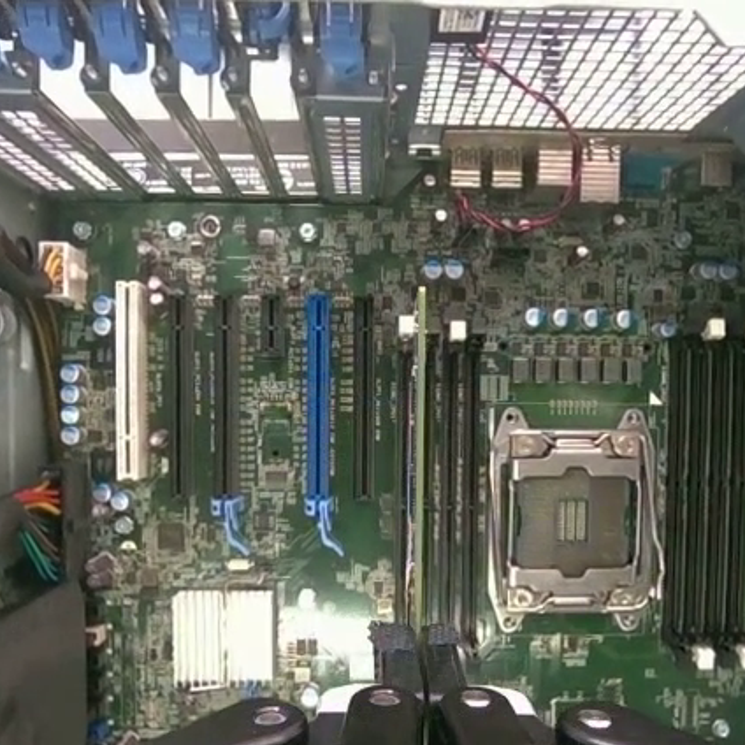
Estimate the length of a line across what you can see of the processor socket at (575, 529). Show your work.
Physical size ≈ 8.3 cm
Endpoints: (575, 431), (575, 612)
Apparent size = 612 - 431 = 181 px
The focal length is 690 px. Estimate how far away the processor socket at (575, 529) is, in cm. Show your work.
Distance from the camera = focal length · physical size / apparent size = 690 · 8.3 / 181 = 31.6 cm
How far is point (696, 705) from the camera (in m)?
0.326
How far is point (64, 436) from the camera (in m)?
0.302
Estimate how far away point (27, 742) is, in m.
0.242
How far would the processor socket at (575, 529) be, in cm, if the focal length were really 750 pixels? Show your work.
Distance from the camera = focal length · physical size / apparent size = 750 · 8.3 / 181 = 34.4 cm
